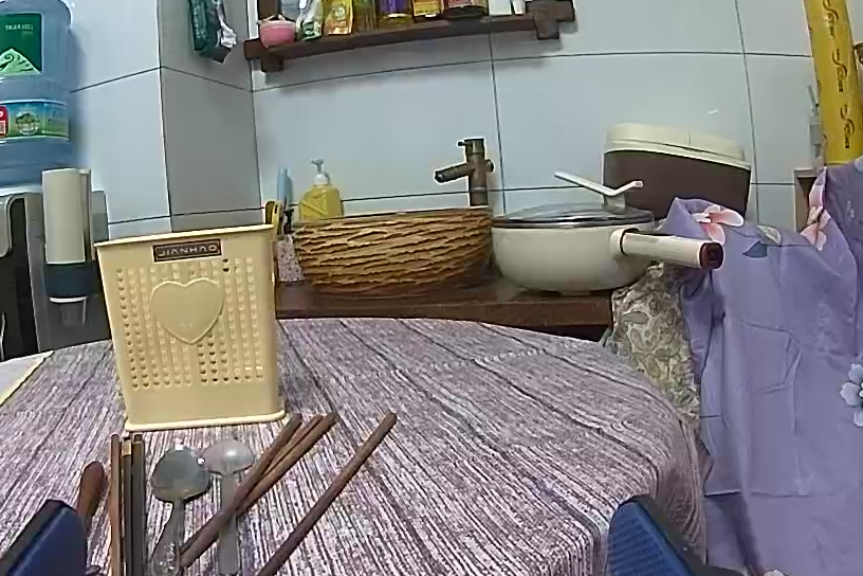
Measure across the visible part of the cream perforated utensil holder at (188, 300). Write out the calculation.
Actual span: about 12.9 cm
Opposite edges: (112, 337), (275, 322)
Apparent span = sqrt((275 - 112)^2 + (337 - 322)^2) = 164 px
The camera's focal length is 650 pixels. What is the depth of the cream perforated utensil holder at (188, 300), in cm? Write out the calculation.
Depth = focal length * actual span / apparent span = 650 * 12.9 / 164 = 51.1 cm
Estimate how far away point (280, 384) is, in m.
0.61
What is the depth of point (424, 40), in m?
1.37
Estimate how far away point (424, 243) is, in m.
1.05
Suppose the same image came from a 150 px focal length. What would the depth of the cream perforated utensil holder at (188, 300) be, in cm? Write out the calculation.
Depth = focal length * actual span / apparent span = 150 * 12.9 / 164 = 11.8 cm
